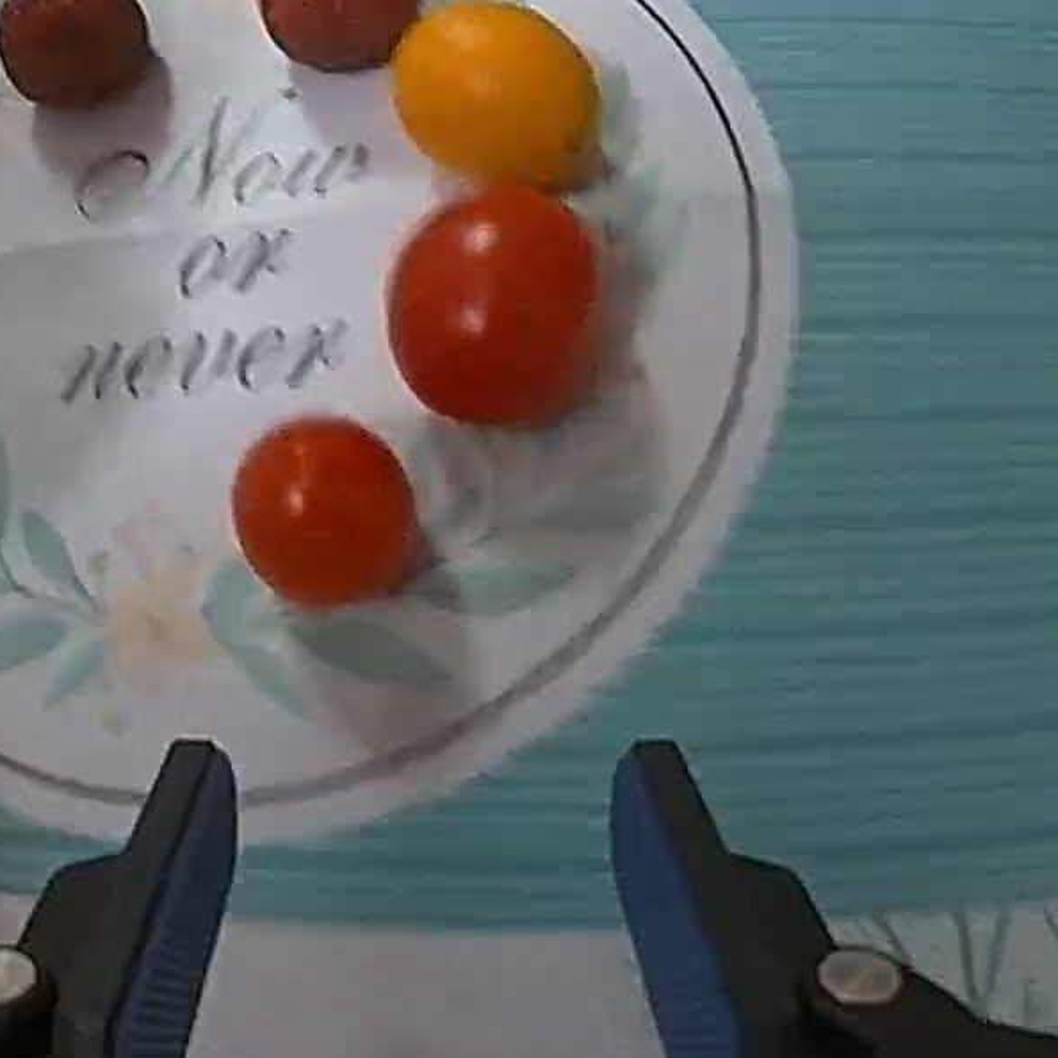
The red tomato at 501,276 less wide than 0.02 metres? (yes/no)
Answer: No
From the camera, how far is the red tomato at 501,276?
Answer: 0.152 metres
